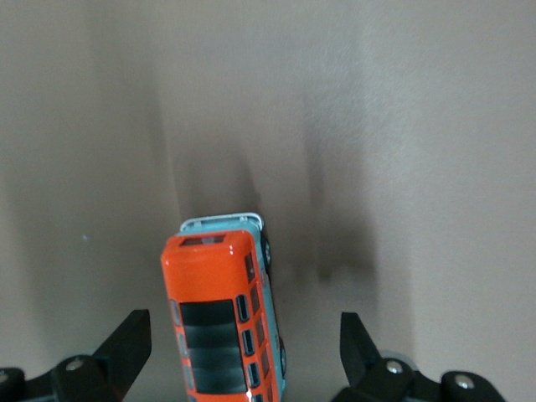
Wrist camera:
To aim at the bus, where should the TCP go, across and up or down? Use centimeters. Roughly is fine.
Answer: 1 centimeter to the left, 3 centimeters up
